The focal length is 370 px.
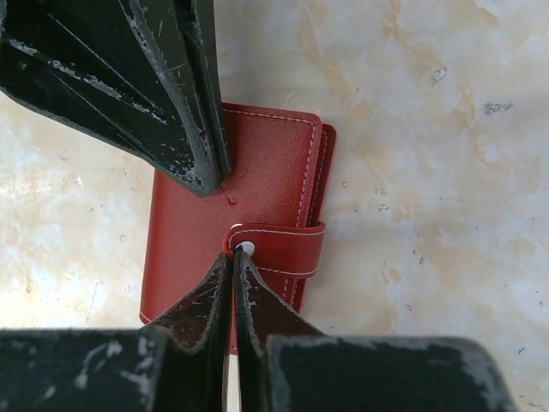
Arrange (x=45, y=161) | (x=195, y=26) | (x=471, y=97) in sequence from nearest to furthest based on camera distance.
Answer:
(x=195, y=26)
(x=471, y=97)
(x=45, y=161)

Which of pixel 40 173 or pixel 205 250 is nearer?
pixel 205 250

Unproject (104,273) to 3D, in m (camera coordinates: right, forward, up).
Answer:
(-0.093, 0.194, -0.037)

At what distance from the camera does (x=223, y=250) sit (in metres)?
0.150

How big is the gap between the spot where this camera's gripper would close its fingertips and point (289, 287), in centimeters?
2.5

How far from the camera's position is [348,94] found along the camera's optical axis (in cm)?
16.2

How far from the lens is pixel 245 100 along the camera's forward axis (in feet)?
0.554

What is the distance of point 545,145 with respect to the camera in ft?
0.502

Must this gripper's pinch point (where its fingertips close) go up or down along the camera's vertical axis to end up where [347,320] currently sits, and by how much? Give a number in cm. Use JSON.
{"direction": "down", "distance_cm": 3.2}

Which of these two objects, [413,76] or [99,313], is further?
[99,313]

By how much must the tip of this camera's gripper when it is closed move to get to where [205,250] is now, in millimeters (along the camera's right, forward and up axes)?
(-13, 7, 3)

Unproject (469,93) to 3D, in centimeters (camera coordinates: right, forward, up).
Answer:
(7.8, 15.4, 4.5)

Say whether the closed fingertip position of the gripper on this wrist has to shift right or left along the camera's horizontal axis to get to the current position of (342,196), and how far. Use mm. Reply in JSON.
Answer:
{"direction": "right", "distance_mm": 46}

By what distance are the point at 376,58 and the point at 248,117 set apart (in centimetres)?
6.1

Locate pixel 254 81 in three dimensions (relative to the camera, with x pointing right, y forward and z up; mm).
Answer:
(-9, 167, 56)

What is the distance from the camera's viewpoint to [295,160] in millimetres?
142

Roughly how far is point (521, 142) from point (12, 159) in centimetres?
24.6

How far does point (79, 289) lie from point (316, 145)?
15.3cm

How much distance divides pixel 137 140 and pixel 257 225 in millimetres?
55

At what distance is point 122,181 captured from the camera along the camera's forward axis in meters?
0.184

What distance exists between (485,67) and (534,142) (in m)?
0.035

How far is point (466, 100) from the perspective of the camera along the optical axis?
0.509ft

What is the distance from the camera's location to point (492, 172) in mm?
157

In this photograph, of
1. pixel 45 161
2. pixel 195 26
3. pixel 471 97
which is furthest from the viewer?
pixel 45 161

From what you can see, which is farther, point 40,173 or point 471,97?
point 40,173

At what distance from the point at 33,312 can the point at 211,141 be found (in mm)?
165

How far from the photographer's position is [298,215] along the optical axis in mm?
146
